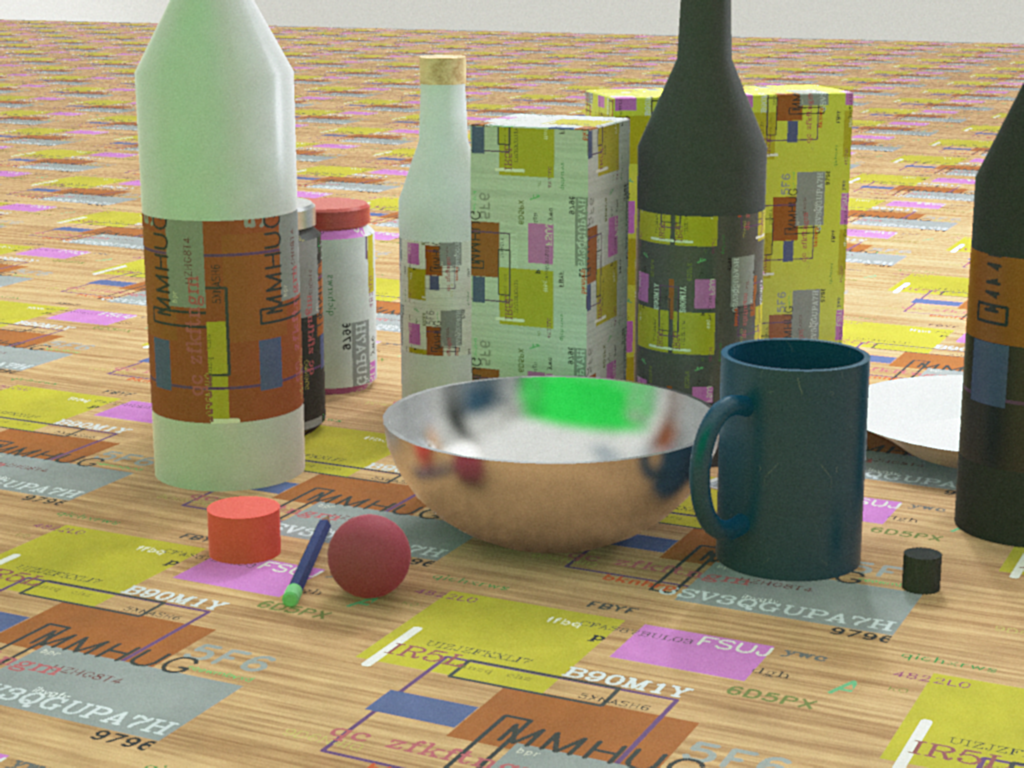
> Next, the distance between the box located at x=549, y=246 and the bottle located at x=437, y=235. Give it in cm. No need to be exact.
15
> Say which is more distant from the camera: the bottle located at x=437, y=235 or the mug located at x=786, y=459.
bottle
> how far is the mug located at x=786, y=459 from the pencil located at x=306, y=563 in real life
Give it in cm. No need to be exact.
24
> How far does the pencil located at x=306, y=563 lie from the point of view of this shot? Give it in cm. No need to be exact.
88
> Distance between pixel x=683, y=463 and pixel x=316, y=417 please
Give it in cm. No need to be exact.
33
